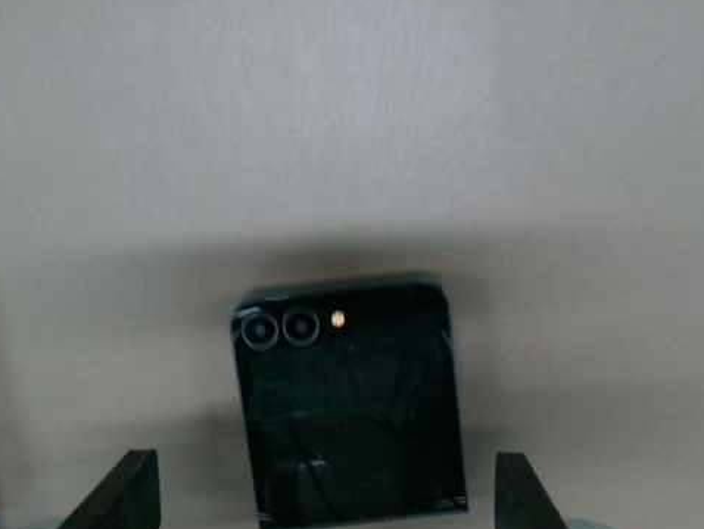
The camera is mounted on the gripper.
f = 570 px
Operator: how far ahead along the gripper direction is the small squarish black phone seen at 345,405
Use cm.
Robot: 1.8 cm
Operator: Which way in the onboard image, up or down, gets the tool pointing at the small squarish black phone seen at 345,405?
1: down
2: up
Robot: 2
